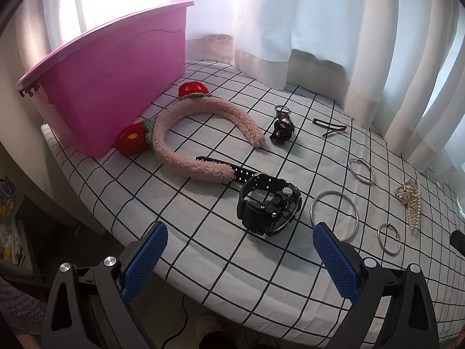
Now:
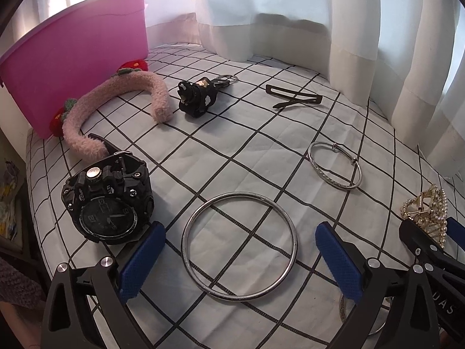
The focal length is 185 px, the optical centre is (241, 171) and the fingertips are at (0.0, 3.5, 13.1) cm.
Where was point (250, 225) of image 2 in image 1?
[336, 206]
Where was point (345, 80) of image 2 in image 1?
[358, 114]
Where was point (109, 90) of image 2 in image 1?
[182, 112]
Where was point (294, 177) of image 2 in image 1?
[346, 180]
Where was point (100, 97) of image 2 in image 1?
[174, 118]
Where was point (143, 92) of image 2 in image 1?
[215, 115]
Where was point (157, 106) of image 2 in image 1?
[259, 136]
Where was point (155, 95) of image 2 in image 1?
[249, 125]
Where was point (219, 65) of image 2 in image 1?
[267, 94]
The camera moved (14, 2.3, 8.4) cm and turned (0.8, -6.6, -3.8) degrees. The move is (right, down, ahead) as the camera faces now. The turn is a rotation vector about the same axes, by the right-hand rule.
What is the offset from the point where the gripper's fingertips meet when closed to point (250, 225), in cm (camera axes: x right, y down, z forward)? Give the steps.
In image 1: (336, 206)
Lens distortion: too large to triangulate
Depth by eye ≈ 11.6 cm
Right of the camera = (x - centre x) × depth / focal length = (250 - 241) × 11.6 / 185 = 0.6 cm
Down from the camera = (y - centre y) × depth / focal length = (225 - 171) × 11.6 / 185 = 3.4 cm
From the fingertips = (right, down, depth) - fingertips = (0.6, 3.4, 11.6) - (0.0, 3.5, 13.1) = (0.6, -0.1, -1.5) cm
Would closing now pinch that exact spot? yes
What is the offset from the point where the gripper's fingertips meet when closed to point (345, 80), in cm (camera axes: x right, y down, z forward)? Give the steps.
In image 1: (358, 114)
Lens distortion: too large to triangulate
Depth by eye ≈ 19.5 cm
Right of the camera ≈ 13.9 cm
Down from the camera ≈ -12.1 cm
From the fingertips = (right, down, depth) - fingertips = (13.9, -12.1, 19.5) - (0.0, 3.5, 13.1) = (13.9, -15.6, 6.4) cm
Would closing now pinch that exact spot? no
